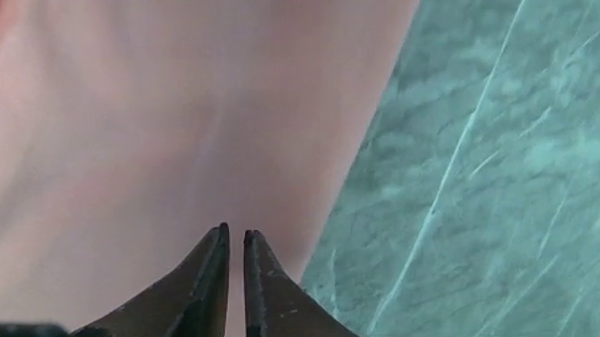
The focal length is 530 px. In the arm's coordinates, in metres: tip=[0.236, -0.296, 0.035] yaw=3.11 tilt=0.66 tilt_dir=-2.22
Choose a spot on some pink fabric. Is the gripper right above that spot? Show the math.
Pink fabric: at (99, 58)
Spot straight below the gripper: (207, 207)
Offset right in the image ≈ -0.030 m
Offset up in the image ≈ 0.050 m
Image right, in the arm's axes = (cos(yaw), sin(yaw)) = (cos(3.11), sin(3.11)) = (-1.000, 0.032)
Image up, in the arm's axes = (-sin(yaw), cos(yaw)) = (-0.032, -1.000)
Move = offset right × image right + offset up × image up = -0.030 × (-1.000, 0.032) + 0.050 × (-0.032, -1.000) = (0.028, -0.051) m
Goal = tip + move = (0.236, -0.296) + (0.028, -0.051) = (0.264, -0.347) m
Distance to move = √(0.028² + (-0.051)²) = 0.058 m
Lined up (within 0.02 m)? 0.058 ≥ 0.02, so no
